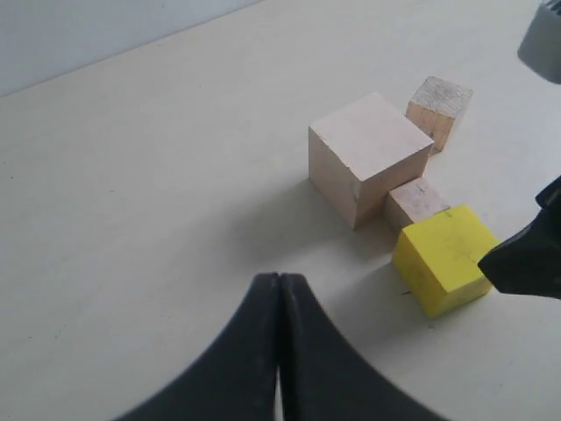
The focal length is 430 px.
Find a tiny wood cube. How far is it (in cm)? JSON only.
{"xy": [436, 109], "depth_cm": 44.0}
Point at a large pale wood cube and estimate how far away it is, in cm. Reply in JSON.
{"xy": [366, 149], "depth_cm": 37.3}
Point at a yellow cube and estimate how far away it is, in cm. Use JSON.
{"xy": [439, 250], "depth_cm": 33.7}
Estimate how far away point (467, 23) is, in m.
0.60
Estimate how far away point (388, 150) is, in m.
0.37
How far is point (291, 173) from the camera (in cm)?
46.6
